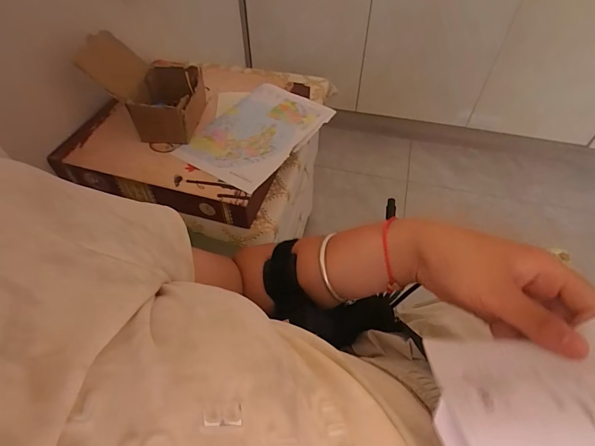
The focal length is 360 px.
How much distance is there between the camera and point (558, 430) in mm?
160

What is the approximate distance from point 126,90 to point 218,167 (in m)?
0.174

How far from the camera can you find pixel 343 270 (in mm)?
291

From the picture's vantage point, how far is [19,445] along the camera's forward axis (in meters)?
0.102

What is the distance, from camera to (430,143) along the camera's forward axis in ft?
4.380

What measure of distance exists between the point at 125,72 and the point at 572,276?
567 mm

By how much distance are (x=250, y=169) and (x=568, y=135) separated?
45.82 inches

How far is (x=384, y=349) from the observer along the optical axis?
32.7cm

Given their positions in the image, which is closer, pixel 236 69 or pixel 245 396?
pixel 245 396

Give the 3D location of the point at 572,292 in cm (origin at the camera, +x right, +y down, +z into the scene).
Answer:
(16.8, 4.2, 21.8)

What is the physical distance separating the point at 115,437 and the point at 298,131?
20.98 inches

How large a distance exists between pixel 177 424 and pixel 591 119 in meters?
1.438

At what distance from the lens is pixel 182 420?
0.398 feet

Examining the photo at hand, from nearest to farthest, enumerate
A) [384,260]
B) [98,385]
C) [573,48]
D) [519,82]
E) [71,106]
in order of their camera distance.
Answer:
[98,385], [384,260], [71,106], [573,48], [519,82]

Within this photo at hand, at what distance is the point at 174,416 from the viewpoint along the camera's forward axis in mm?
121

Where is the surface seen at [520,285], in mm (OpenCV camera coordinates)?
(143, 40, 229)

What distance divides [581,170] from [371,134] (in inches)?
28.15

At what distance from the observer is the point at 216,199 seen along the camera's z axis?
518mm

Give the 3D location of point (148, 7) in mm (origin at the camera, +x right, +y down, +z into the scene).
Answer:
(-306, -444, 737)

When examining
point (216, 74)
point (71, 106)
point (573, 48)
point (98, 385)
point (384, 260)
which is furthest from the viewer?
point (573, 48)

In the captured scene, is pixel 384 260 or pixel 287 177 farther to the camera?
pixel 287 177

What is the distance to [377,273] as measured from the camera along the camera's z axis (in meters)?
0.281

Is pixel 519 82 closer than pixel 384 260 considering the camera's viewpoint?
No
